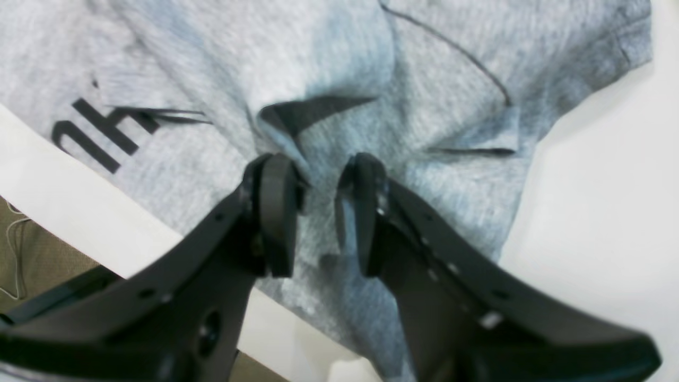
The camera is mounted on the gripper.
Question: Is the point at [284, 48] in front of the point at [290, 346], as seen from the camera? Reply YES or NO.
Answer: YES

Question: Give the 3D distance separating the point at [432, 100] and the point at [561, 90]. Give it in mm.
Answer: 51 millimeters

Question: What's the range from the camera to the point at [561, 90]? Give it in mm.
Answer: 110 millimeters

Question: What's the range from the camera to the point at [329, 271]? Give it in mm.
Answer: 120 millimeters

